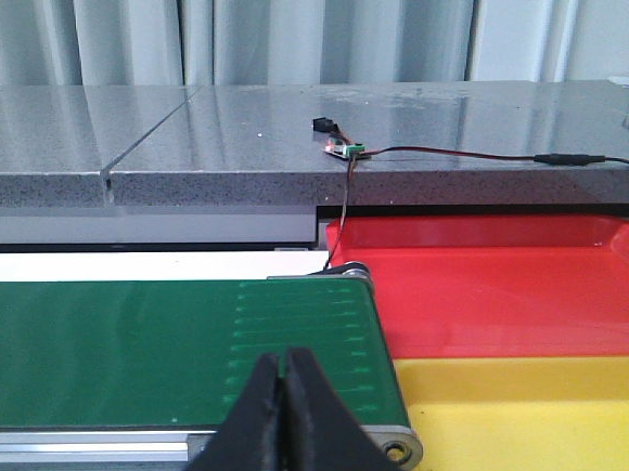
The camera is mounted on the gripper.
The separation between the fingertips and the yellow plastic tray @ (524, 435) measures 29.0 cm.
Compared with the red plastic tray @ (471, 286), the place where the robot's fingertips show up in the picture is lower.
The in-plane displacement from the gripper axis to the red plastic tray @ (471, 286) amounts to 18.1 cm right and 14.8 cm down.
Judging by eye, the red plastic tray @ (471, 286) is 52.2 cm from the camera.
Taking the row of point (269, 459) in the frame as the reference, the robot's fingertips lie above it.
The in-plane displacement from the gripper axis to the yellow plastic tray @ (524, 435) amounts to 15.3 cm right and 16.3 cm down.
